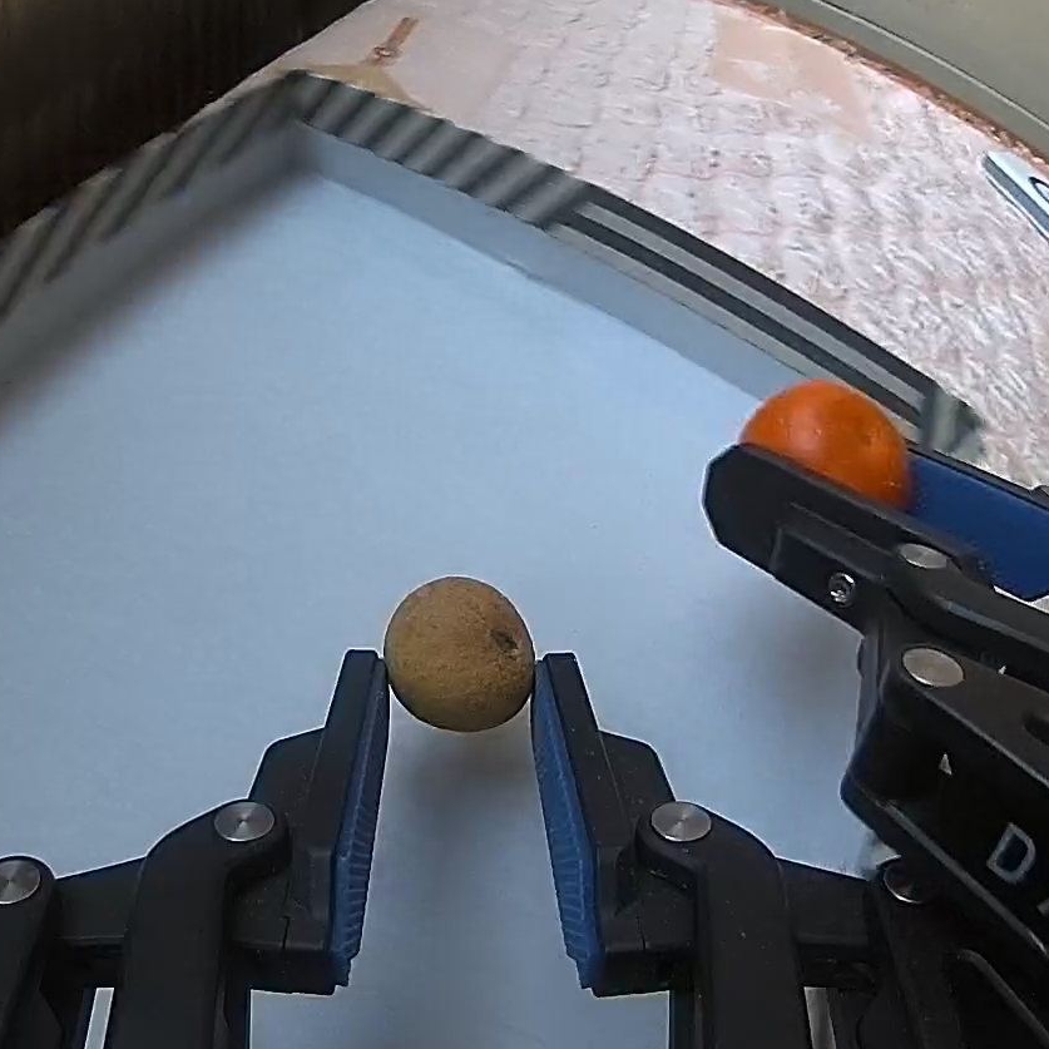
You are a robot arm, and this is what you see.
If the image were rotated a full 360 degrees, which side would the small orange at (x=824, y=426) be on, right or left?
Answer: Right
If this photo were flipped upside down, would the small orange at (x=824, y=426) appear above the tan round fruit at (x=461, y=658)?
Answer: No
If a line-scan sensor read this frame column by column starting from the right edge, which would it capture first, the tan round fruit at (x=461, y=658) or the small orange at (x=824, y=426)?
Answer: The small orange
